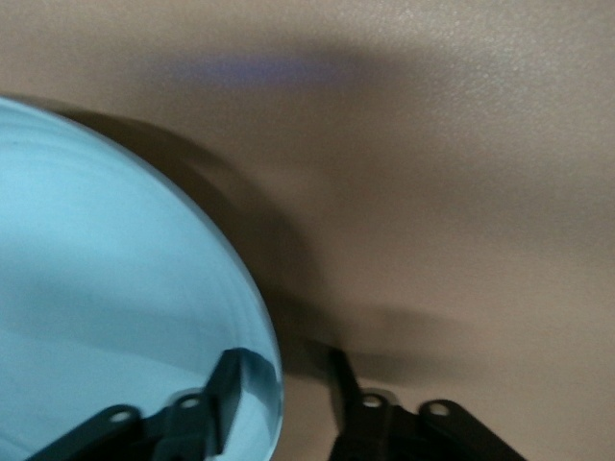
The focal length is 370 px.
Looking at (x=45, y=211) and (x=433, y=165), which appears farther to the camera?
(x=45, y=211)

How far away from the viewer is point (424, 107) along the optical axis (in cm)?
11.3

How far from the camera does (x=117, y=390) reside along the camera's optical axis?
170 millimetres

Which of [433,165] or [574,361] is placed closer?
[433,165]

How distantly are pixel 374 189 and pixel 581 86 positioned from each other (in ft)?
0.215

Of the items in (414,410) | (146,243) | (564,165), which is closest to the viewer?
(564,165)

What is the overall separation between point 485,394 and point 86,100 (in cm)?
18.6

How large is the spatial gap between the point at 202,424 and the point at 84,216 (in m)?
0.088

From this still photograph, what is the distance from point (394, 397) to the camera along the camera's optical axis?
0.149m

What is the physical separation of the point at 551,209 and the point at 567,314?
0.137ft

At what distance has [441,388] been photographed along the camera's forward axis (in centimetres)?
15.2

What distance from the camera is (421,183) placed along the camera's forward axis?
122mm

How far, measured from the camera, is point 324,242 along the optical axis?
0.135m

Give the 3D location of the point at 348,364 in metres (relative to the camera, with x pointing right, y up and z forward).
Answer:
(0.015, -0.051, 0.143)

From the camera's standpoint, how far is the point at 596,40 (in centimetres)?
10.1

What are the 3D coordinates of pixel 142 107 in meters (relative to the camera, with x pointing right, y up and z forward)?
(-0.056, 0.042, 0.123)

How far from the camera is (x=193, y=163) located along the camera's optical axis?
0.130 metres
